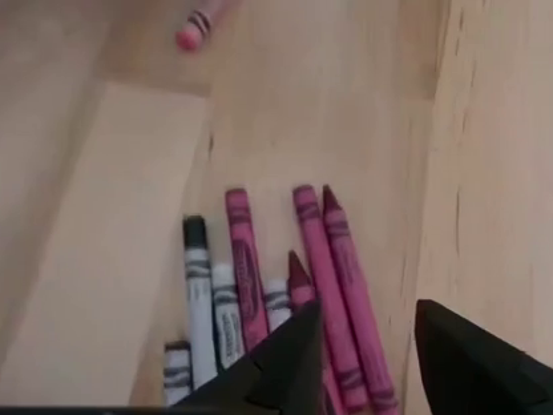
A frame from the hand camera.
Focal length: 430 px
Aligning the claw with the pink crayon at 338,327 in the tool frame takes 1 cm left and 2 cm down.
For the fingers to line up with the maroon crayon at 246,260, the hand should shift 4 cm left.
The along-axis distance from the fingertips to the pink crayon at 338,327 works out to 3 cm.
